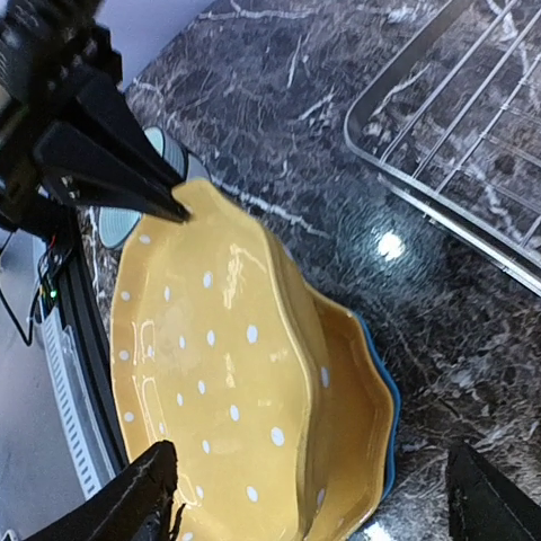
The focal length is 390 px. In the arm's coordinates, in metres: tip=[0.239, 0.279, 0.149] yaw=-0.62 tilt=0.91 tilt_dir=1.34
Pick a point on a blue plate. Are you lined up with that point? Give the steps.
Blue plate: at (390, 473)
Where the gripper would land if lowered vertically: (415, 435)
Error right in the image ≈ -0.008 m
Error up in the image ≈ -0.019 m
Image right, in the arm's axes = (cos(yaw), sin(yaw)) = (cos(-0.62), sin(-0.62)) = (0.814, -0.581)
Image up, in the arm's axes = (-sin(yaw), cos(yaw)) = (0.581, 0.814)
Move = error right × image right + error up × image up = -0.008 × (0.814, -0.581) + (-0.019) × (0.581, 0.814) = (-0.018, -0.011) m
Goal = tip + move = (0.239, 0.279) + (-0.018, -0.011) = (0.221, 0.268) m
Distance to move = √((-0.018)² + (-0.011)²) = 0.021 m
Lined up (within 0.02 m)? 0.021 ≥ 0.02, so no
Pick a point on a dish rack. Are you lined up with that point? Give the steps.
Dish rack: at (522, 121)
Where the gripper would land if lowered vertically: (415, 435)
Error right in the image ≈ 0.104 m
Error up in the image ≈ 0.205 m
Image right, in the arm's axes = (cos(yaw), sin(yaw)) = (cos(-0.62), sin(-0.62)) = (0.814, -0.581)
Image up, in the arm's axes = (-sin(yaw), cos(yaw)) = (0.581, 0.814)
Move = error right × image right + error up × image up = 0.104 × (0.814, -0.581) + 0.205 × (0.581, 0.814) = (0.204, 0.106) m
Goal = tip + move = (0.239, 0.279) + (0.204, 0.106) = (0.443, 0.385) m
Distance to move = √(0.204² + 0.106²) = 0.230 m
Lined up (within 0.02 m)? 0.230 ≥ 0.02, so no
